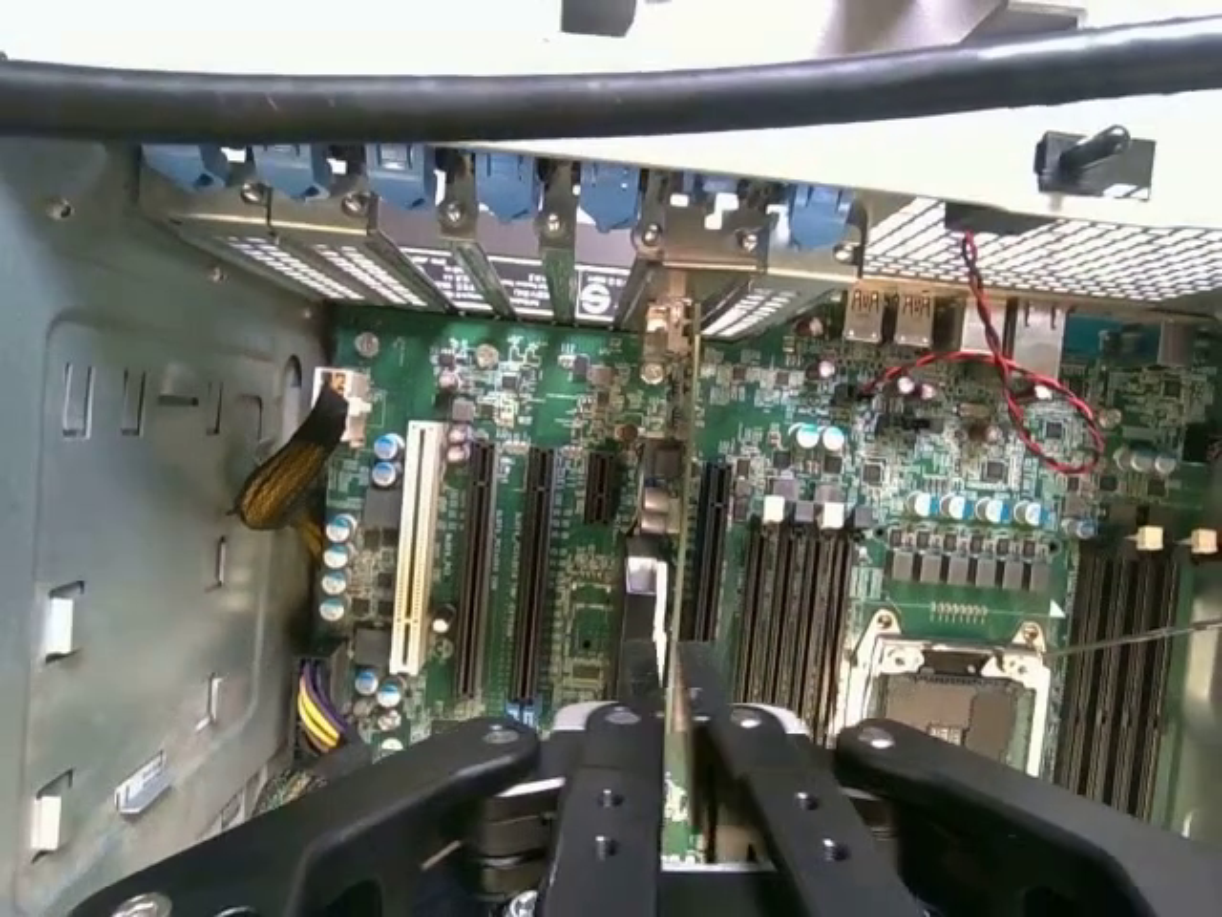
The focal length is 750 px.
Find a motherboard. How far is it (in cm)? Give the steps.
Position in the image: (875, 554)
Edges: (326, 499), (1190, 573)
Size in the image = √((1190 - 326)² + (573 - 499)²) = 867 px
True size ≈ 31.7 cm
Distance = focal length · true size / size in the image = 750 · 31.7 / 867 = 27.4 cm
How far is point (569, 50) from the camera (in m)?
0.111
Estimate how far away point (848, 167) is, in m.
0.115
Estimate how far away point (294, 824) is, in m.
0.083
